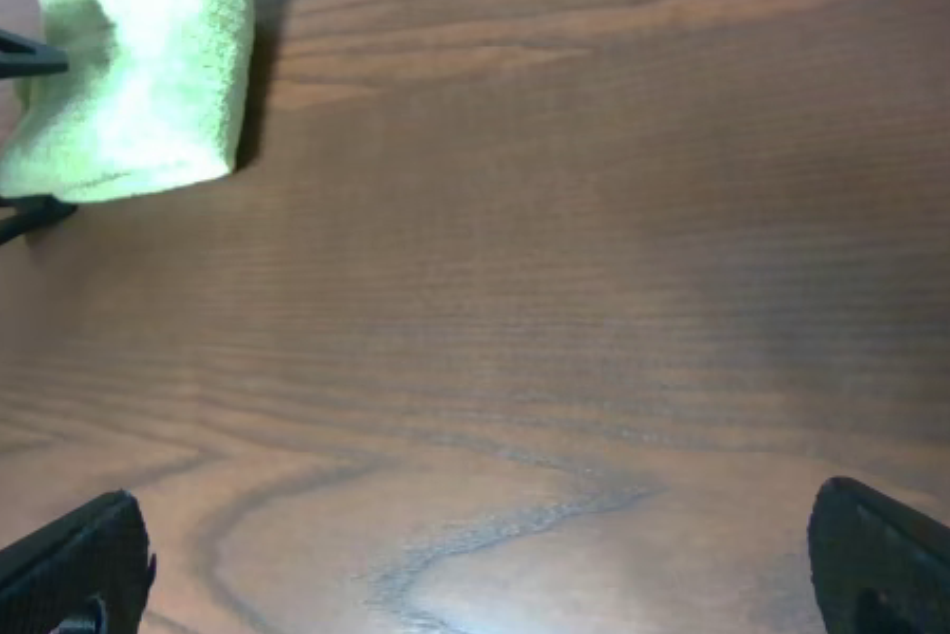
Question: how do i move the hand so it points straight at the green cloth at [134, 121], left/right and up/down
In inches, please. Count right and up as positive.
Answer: -6.8, 0.1

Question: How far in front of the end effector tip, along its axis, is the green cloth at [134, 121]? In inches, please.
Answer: 11.3

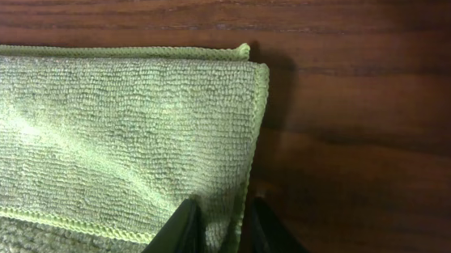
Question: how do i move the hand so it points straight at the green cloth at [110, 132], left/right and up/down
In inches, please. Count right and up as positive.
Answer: -1.8, 0.9

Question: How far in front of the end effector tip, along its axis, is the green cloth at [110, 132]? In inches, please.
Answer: 1.0

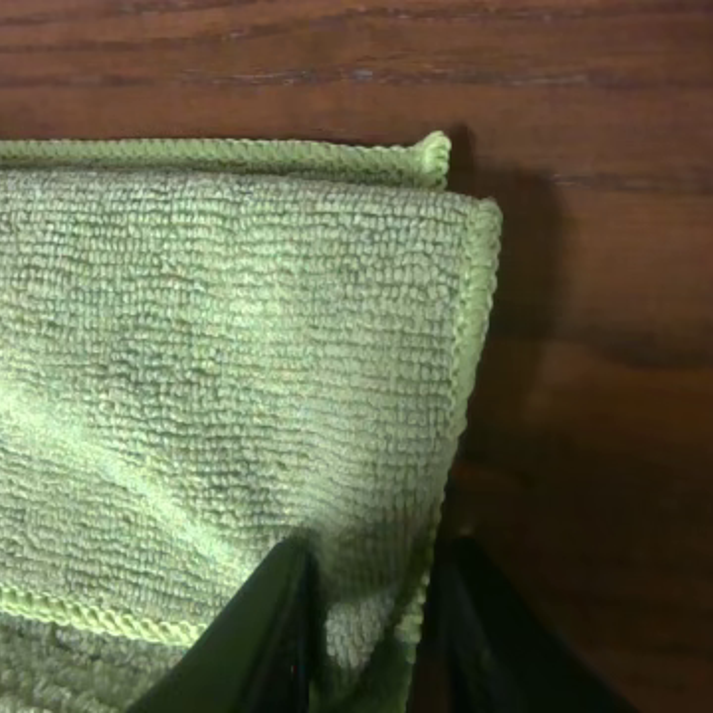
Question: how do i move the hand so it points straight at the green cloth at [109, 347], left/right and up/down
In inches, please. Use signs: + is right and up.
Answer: -1.7, 1.1

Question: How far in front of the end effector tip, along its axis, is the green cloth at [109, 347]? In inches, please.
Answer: 1.0

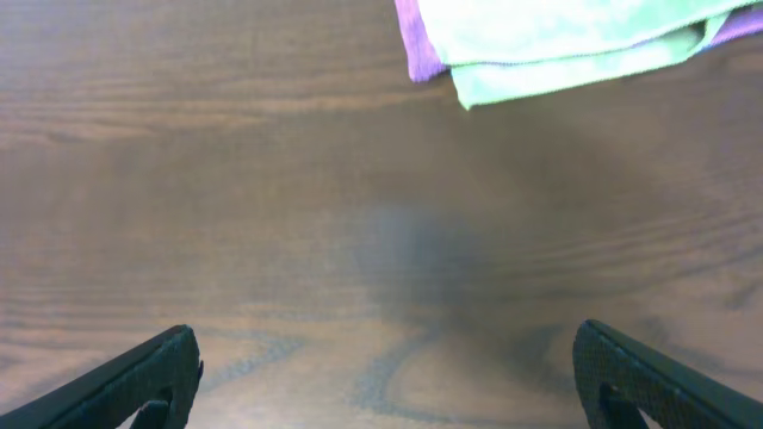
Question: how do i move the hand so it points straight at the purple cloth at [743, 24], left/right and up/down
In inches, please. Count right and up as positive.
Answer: 10.4, 3.1

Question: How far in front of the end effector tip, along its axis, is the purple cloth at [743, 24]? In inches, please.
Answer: 9.6

